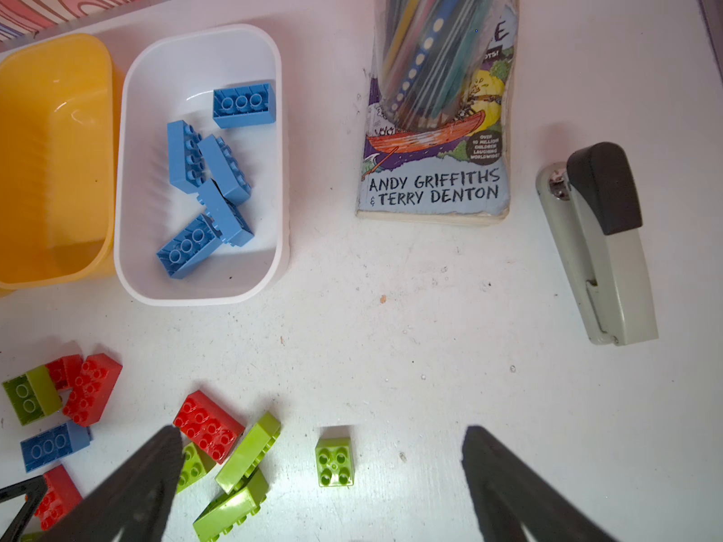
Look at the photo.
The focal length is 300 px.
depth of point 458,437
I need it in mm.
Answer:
The camera is 290 mm from point 458,437.
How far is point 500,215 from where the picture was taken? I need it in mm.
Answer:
It's 277 mm away.
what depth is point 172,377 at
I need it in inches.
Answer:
Somewhere near 12.0 in.
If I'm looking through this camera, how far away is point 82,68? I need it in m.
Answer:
Depth: 0.308 m.
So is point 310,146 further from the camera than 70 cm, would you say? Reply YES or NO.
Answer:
NO.
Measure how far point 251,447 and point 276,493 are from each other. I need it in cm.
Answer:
approx 6.2 cm
